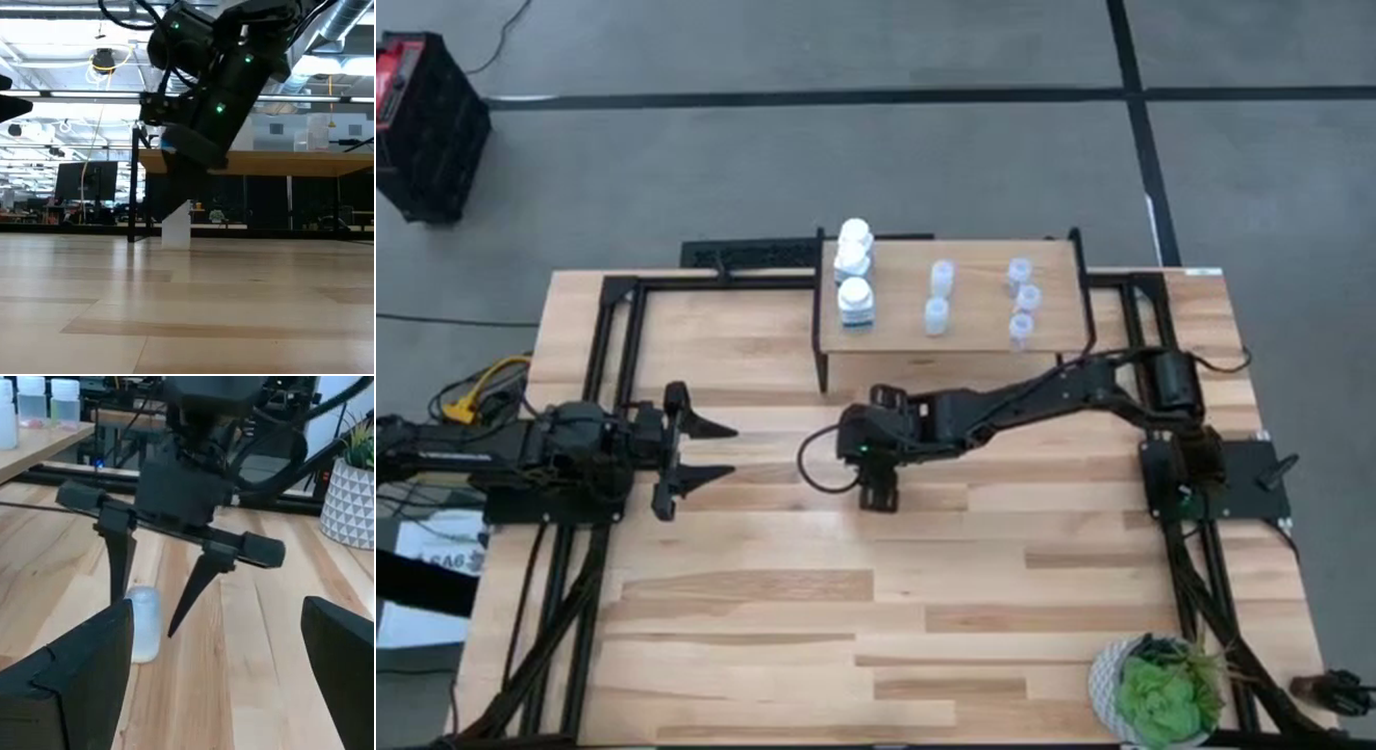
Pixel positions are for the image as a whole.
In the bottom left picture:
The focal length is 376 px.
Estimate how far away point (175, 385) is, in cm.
22.0
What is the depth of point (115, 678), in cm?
8.6
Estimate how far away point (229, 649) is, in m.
0.354
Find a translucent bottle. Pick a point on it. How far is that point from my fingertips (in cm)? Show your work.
Where the fingertips would meet: pixel (218, 615), depth: about 11.0 cm
Translucent bottle: pixel (145, 625), depth: about 31.1 cm
Ahead = object depth - fingertip depth = 31.1 - 11.0 = 20.1 cm
Right of the fingertips: about -4.2 cm
Down from the fingertips: about 4.4 cm
Straight-line distance = sqrt(ahead^2 + right^2 + down^2) = sqrt(20.1^2 + (-4.2)^2 + 4.4^2) = 21.0 cm
